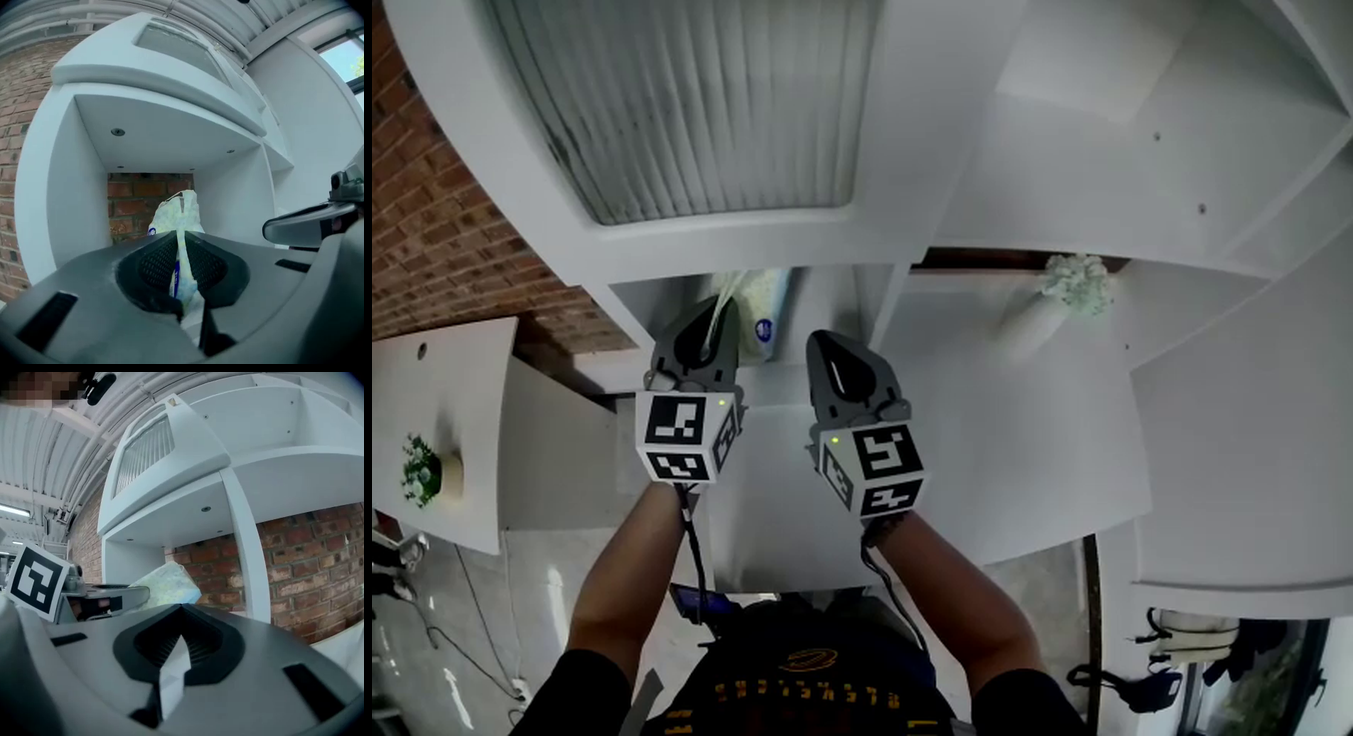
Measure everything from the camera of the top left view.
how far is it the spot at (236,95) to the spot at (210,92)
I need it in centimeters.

8.1 cm.

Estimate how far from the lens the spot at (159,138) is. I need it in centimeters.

12.8 cm.

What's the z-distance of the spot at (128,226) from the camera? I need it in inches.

12.5 in.

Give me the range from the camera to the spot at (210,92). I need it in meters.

0.094 m.

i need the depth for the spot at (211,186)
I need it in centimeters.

28.8 cm.

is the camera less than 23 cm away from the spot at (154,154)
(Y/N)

Y.

